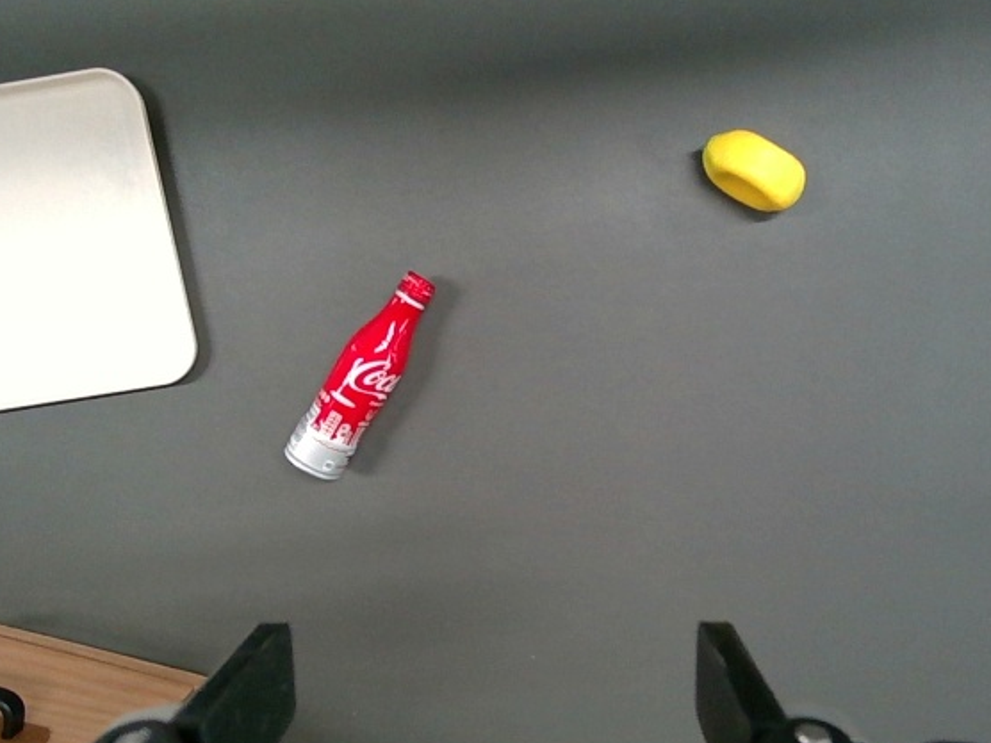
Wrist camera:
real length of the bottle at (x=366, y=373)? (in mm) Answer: About 192 millimetres
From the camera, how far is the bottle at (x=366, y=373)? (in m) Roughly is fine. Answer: About 0.57 metres
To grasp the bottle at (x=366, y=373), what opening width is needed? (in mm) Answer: About 52 millimetres
